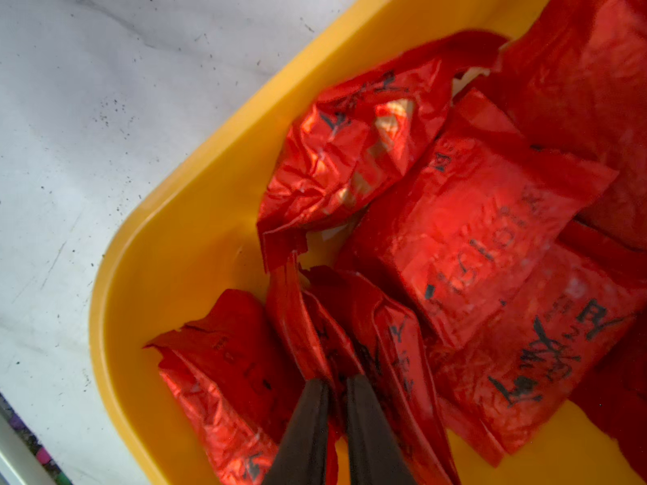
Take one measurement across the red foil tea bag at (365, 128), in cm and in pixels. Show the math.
Actual size ≈ 3.3 cm
Opposite edges: (333, 87), (403, 176)
Apparent size = √((403 - 333)² + (176 - 87)²) = 113 px
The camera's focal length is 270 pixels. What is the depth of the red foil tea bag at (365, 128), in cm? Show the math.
Depth = focal length × actual size / apparent size = 270 × 3.3 / 113 = 7.9 cm
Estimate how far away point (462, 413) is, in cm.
11.7
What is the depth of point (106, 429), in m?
0.161
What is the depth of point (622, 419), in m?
0.090
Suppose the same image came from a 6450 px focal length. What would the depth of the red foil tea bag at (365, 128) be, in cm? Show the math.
Depth = focal length × actual size / apparent size = 6450 × 3.3 / 113 = 188.4 cm
